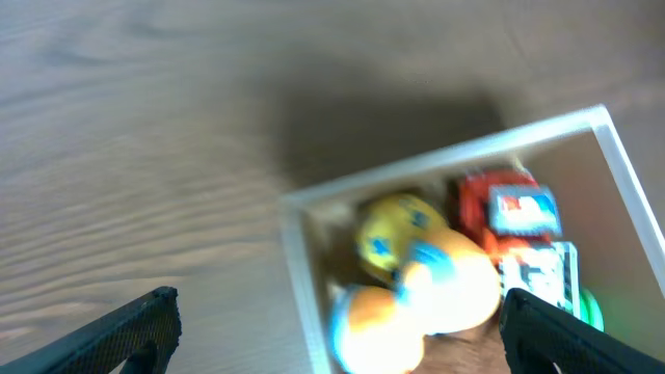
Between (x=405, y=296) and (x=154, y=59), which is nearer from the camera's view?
(x=405, y=296)

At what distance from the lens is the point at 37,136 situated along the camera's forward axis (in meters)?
0.319

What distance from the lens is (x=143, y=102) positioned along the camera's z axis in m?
0.317

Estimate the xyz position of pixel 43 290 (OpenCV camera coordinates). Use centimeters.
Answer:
(-25.8, 9.1, 29.4)

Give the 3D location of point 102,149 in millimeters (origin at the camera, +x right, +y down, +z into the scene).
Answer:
(-217, -36, 312)

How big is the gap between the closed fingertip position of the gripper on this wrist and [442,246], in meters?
0.108

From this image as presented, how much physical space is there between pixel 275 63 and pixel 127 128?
152 mm

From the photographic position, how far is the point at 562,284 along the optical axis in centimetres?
19.4

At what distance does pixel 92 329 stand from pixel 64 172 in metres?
0.320

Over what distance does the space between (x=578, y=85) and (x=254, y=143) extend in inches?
11.41

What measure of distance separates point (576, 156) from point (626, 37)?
179mm

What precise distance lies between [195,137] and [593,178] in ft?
0.998

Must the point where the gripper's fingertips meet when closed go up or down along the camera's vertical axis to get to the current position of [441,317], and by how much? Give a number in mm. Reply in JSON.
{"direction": "down", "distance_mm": 36}

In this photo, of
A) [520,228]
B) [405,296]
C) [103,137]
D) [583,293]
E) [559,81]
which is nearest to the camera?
[405,296]

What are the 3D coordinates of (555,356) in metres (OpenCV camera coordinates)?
(0.048, 0.037, 0.072)

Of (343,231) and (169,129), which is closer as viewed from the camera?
(343,231)

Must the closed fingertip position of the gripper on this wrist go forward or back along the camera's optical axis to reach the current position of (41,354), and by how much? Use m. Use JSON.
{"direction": "back", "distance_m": 0.036}

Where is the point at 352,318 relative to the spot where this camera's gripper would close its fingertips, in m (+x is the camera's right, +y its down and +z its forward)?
(0.011, 0.041, 0.097)

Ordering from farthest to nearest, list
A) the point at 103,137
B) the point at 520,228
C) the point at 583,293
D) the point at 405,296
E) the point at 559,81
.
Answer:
the point at 103,137 → the point at 559,81 → the point at 583,293 → the point at 520,228 → the point at 405,296

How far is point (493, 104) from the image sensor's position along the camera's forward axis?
0.294 m

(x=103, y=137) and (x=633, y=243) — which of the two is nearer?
(x=633, y=243)

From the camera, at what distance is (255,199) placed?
29.5cm

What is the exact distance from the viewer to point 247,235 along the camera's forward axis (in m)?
0.290

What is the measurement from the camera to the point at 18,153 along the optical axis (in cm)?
31.7

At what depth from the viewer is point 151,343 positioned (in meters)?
0.082

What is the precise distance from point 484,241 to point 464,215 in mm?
30

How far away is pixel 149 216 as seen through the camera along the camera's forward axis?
299 mm
